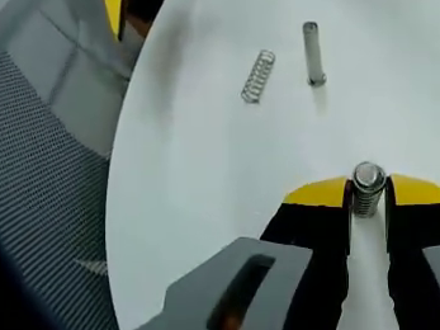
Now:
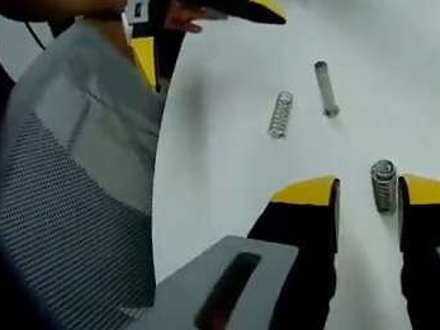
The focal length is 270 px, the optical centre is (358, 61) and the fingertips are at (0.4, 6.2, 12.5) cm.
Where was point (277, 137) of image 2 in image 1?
[251, 102]
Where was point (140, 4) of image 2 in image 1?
out of view
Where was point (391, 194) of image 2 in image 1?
[371, 202]
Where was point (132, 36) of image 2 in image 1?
out of view
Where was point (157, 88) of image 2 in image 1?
[120, 35]
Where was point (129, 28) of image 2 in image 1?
out of view
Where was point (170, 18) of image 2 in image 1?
out of view
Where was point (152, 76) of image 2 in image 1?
[116, 22]
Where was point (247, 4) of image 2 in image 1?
out of view
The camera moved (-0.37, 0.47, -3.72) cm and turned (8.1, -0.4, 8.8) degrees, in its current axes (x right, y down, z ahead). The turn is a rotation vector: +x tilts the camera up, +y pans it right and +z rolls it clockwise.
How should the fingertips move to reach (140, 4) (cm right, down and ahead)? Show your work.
In image 1: out of view, so can't triangulate
Depth ≈ 19.4 cm
Right of the camera ≈ -21.3 cm
Down from the camera ≈ -5.6 cm
From the fingertips = (right, down, depth) - fingertips = (-21.3, -5.6, 19.4) - (0.4, 6.2, 12.5) = (-21.7, -11.8, 6.9) cm
Is that point where the fingertips would close? no
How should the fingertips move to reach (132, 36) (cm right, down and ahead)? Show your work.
In image 1: out of view, so can't triangulate
Depth ≈ 18.0 cm
Right of the camera ≈ -20.6 cm
Down from the camera ≈ -2.3 cm
From the fingertips = (right, down, depth) - fingertips = (-20.6, -2.3, 18.0) - (0.4, 6.2, 12.5) = (-21.0, -8.5, 5.5) cm
Is that point where the fingertips would close? no
